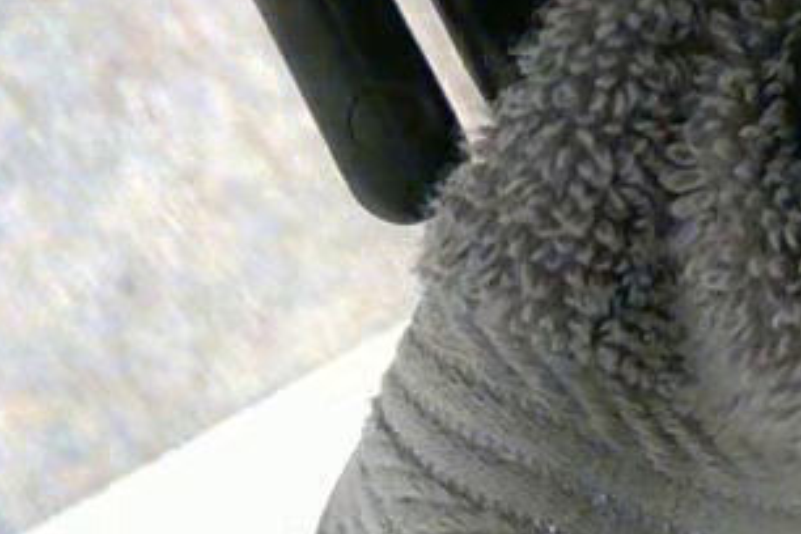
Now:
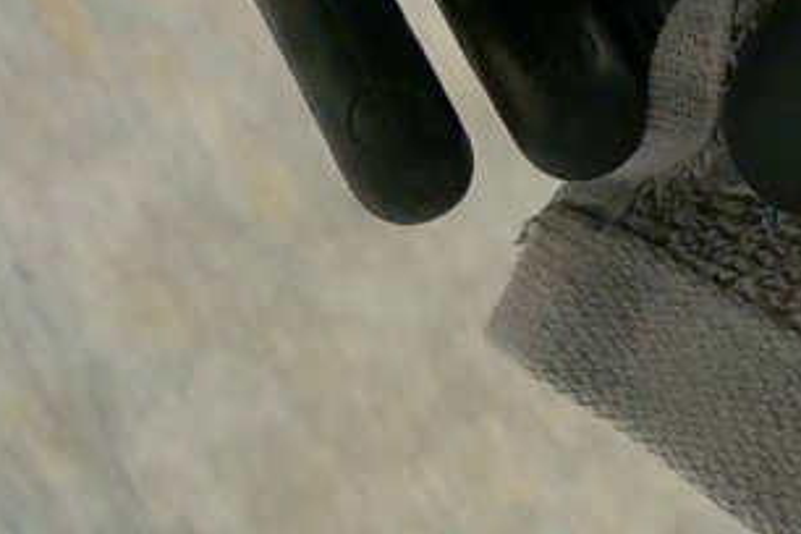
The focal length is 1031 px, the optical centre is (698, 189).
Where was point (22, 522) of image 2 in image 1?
out of view
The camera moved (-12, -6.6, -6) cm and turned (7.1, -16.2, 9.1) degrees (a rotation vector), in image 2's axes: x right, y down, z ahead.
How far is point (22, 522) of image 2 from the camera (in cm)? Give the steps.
Same point in image 1: out of view, so can't triangulate
Depth ≈ 59.8 cm
